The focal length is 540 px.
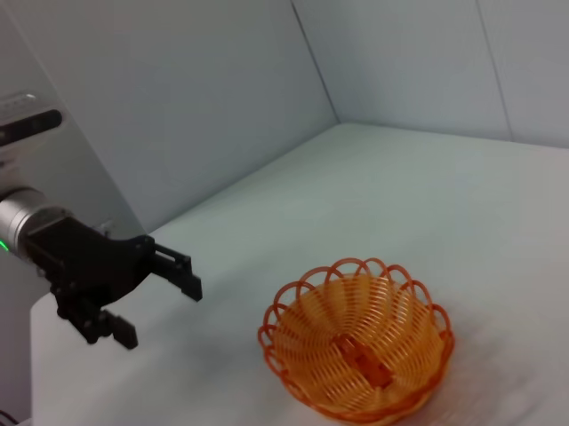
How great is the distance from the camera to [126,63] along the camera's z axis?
2.683 ft

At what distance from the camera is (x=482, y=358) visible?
371 millimetres

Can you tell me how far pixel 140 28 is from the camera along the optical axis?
0.81 meters

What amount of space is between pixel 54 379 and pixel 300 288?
0.32 m

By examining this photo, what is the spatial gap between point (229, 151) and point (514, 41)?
1.638 ft

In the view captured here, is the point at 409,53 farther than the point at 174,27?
No

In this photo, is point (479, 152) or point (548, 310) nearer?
point (548, 310)

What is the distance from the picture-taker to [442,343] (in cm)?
35.7

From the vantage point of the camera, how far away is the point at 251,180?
916mm

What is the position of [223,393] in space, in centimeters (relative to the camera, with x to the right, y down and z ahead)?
(-5.6, 15.0, 45.1)

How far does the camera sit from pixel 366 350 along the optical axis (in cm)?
41.4

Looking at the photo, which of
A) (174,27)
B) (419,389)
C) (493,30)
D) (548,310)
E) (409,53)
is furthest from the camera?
(174,27)

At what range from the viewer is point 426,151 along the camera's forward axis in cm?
71.6

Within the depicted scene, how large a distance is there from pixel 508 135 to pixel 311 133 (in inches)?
15.93

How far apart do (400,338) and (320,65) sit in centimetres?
64.6

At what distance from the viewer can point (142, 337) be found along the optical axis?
0.59m

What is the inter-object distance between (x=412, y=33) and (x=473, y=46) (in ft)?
0.33

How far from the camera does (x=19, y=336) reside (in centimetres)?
119.2

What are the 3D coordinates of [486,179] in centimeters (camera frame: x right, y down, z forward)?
(21.1, -3.7, 58.3)

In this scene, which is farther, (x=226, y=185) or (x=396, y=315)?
(x=226, y=185)

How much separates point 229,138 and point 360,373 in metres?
0.60

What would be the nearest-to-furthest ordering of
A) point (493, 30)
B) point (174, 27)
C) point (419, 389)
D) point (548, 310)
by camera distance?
point (419, 389) → point (548, 310) → point (493, 30) → point (174, 27)

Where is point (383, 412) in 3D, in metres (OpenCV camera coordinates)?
(0.055, 0.118, 0.322)
